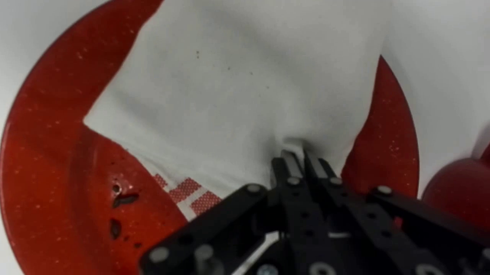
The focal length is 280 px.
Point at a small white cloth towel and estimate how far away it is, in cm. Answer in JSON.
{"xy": [230, 96], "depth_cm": 17.2}
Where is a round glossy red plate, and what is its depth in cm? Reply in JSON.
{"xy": [42, 152], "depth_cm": 15.9}
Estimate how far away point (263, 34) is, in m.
0.162
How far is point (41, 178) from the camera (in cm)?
16.1
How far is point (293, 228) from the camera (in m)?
0.091
